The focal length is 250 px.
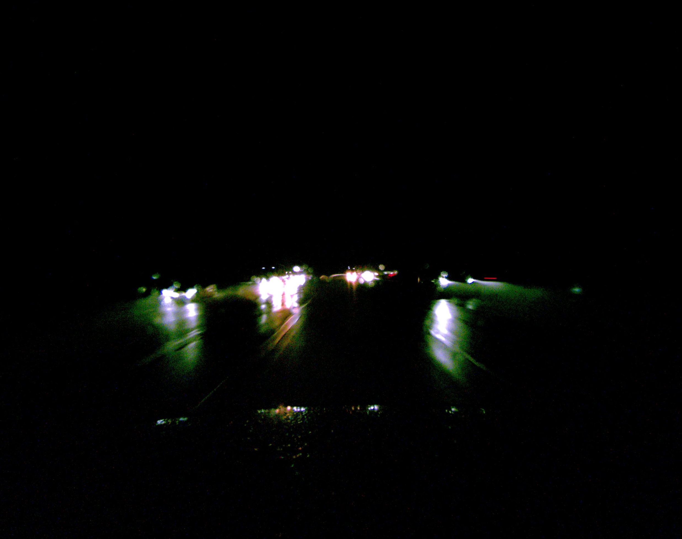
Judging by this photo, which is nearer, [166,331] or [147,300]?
[166,331]

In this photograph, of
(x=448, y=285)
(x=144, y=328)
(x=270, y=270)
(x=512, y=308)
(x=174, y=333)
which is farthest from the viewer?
(x=270, y=270)

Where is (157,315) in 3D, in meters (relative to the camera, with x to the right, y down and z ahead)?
(-8.65, 2.17, 11.65)

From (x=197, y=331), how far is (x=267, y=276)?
1531 inches

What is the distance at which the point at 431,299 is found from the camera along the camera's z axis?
15002mm

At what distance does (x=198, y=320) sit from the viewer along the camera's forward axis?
9717mm

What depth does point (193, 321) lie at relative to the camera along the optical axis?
958 cm

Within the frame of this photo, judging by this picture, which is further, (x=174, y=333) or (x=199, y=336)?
(x=174, y=333)

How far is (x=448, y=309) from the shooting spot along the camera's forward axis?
1109 cm

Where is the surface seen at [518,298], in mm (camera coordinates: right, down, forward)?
(10043, 1658, 14438)

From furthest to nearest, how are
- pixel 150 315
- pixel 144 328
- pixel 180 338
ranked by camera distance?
pixel 150 315 > pixel 144 328 > pixel 180 338

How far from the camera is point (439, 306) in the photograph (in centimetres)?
1193

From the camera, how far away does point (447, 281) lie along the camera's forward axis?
18.5 metres

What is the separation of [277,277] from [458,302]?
37.5 meters

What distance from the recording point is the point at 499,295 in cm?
1725

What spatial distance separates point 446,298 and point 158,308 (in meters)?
17.2

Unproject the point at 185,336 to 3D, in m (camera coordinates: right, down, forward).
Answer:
(-4.48, 1.92, 7.12)

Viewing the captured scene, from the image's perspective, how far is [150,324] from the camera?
30.7 feet

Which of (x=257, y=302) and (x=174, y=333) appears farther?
(x=257, y=302)

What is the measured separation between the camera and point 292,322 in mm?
8907

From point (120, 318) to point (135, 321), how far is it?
2.00 metres

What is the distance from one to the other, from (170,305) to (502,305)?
63.8 ft

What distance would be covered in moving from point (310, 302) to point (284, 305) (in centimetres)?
195
